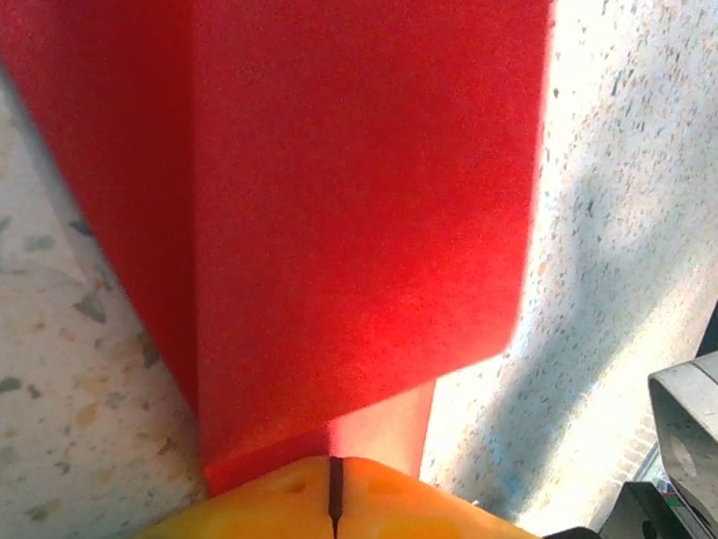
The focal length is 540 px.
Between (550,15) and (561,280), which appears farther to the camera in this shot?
(561,280)

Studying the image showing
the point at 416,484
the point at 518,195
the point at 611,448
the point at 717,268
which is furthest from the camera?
the point at 717,268

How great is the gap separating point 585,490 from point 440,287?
0.888 ft

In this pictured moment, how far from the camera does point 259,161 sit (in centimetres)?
6.0

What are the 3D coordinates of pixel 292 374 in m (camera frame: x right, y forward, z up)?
(-0.009, 0.074, -0.015)

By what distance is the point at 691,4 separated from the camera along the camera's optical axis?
16.2cm

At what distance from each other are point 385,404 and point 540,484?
0.504ft

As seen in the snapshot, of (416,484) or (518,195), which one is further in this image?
(518,195)

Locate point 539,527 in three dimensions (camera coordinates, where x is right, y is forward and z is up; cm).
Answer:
(8.3, 24.7, -11.9)

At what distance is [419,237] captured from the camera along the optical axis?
0.083 m

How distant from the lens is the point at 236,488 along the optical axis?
0.247 feet

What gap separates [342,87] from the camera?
0.213 feet

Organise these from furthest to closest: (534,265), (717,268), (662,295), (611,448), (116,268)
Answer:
1. (717,268)
2. (611,448)
3. (662,295)
4. (534,265)
5. (116,268)

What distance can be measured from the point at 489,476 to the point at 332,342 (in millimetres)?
113

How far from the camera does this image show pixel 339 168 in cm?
6.8

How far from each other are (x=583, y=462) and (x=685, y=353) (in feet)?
0.765

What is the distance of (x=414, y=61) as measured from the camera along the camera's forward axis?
72mm

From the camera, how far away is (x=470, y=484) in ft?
0.508

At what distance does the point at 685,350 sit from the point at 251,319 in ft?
1.537

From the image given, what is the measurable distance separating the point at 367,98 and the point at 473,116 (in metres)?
0.023

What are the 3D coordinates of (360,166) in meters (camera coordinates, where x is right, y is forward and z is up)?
(0.000, 0.071, 0.013)

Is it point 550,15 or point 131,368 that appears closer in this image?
point 131,368

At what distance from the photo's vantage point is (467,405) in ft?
0.438
